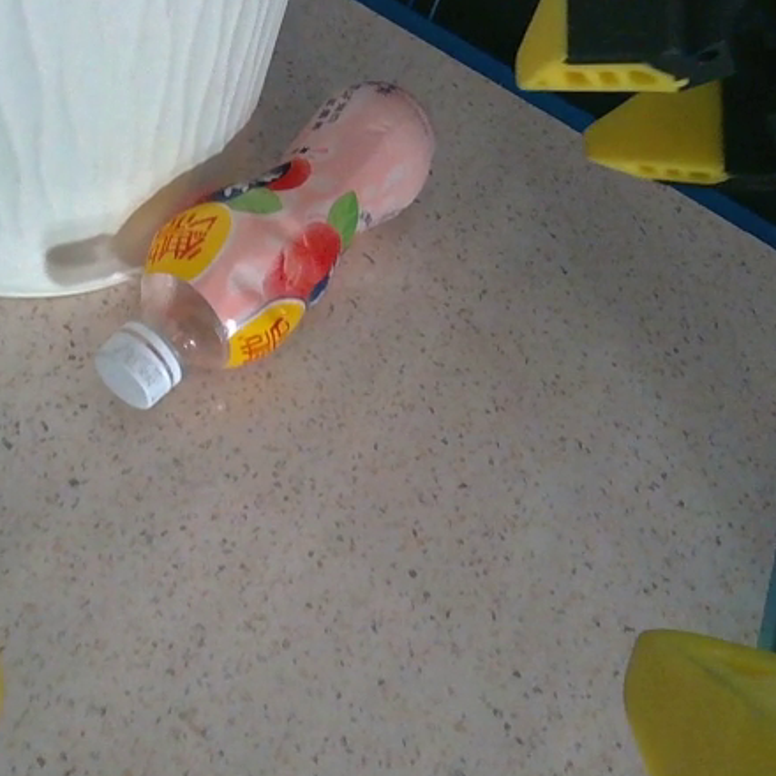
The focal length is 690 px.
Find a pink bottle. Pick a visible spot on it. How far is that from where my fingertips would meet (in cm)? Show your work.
Where the fingertips would meet: pixel (309, 665), depth ≈ 9.3 cm
Pink bottle: pixel (272, 247), depth ≈ 27.3 cm
Forward = object depth - fingertip depth = 27.3 - 9.3 = 18.0 cm
Right of the fingertips ≈ -1.2 cm
Down from the fingertips ≈ -10.0 cm
Straight-line distance = √(forward² + right² + down²) = √(18.0² + (-1.2)² + (-10.0)²) = 20.6 cm
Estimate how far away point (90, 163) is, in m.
0.249
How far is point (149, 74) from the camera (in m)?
0.229
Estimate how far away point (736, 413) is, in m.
0.373
